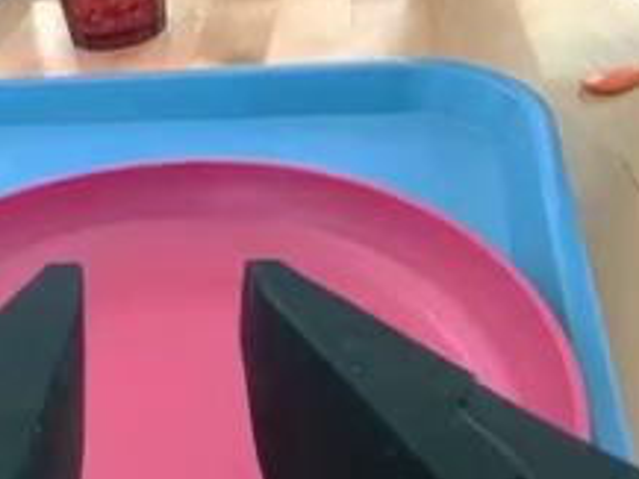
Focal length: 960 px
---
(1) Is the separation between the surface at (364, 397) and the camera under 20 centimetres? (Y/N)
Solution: Y.
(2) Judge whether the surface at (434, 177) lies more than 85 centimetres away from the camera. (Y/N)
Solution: N.
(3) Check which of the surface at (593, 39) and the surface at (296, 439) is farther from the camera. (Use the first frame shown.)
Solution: The surface at (593, 39).
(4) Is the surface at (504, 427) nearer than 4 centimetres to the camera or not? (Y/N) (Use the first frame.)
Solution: N.
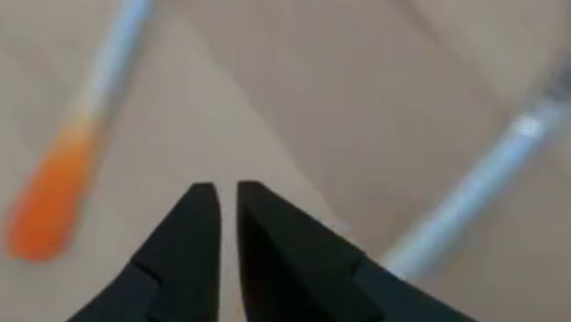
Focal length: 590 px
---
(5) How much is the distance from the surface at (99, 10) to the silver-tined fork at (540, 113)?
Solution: About 11.2 centimetres.
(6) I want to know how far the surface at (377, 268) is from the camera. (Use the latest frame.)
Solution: About 7.7 centimetres.
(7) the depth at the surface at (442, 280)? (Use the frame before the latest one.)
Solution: About 33.8 centimetres.
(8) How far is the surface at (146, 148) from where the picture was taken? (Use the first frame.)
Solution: About 47.4 centimetres.
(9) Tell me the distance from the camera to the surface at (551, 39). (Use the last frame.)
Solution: About 14.0 centimetres.
